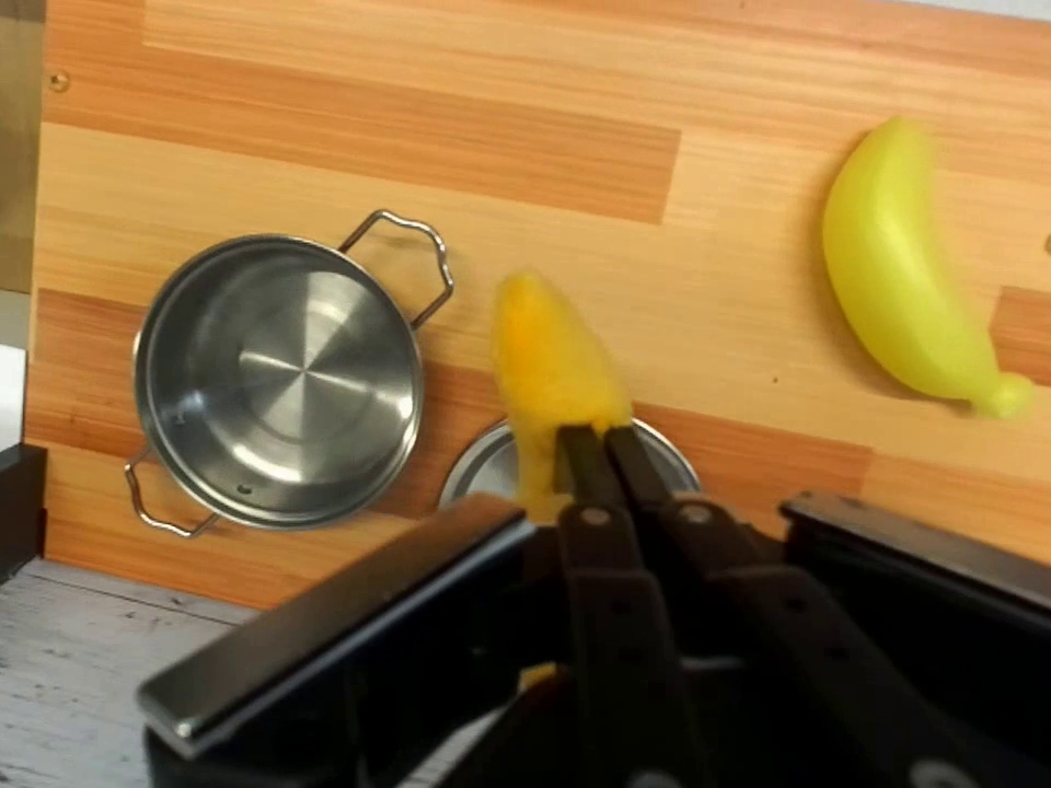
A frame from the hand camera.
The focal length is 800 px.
Determine the distance from the upright metal pot at pixel x=275, y=383 to the carrot plushie at pixel x=551, y=372.
1. 5.9 inches 2. 12.9 inches 3. 2.7 inches
Answer:
1
In terms of distance to the camera, which is greater: the yellow banana toy at pixel x=894, y=275 or the carrot plushie at pixel x=551, y=372?
1. the carrot plushie 2. the yellow banana toy
Answer:
2
The upright metal pot at pixel x=275, y=383 width?
1. 9.6 inches 2. 4.0 inches 3. 6.1 inches
Answer:
2
